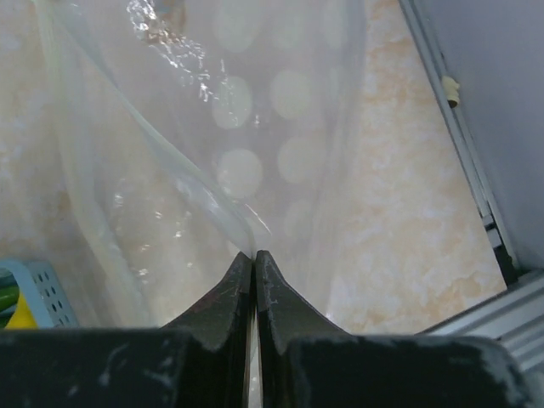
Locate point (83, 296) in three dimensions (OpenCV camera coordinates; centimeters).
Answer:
(-18.8, 9.2, 36.1)

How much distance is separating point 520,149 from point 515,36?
12.6 centimetres

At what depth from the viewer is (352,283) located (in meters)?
0.411

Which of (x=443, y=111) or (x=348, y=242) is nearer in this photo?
(x=348, y=242)

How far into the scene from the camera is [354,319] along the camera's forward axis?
16.11 inches

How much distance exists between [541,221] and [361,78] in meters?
0.275

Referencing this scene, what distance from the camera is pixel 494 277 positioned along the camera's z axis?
0.442 m

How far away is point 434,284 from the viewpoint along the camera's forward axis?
0.428 metres

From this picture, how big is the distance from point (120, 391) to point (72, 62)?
423 mm

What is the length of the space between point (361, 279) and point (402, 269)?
0.051 meters

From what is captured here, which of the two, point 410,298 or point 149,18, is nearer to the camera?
point 149,18

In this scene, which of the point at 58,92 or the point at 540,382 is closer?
the point at 58,92

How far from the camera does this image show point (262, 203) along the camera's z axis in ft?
1.288

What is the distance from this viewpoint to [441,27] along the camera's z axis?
1.520 feet

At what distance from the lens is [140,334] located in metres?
0.033

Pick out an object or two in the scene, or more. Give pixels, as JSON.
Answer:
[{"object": "clear soft plastic zip-top bag", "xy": [244, 171]}]

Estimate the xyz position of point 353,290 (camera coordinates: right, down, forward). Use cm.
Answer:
(9.0, 9.6, 41.0)

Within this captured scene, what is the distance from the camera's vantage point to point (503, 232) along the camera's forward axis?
0.460 m
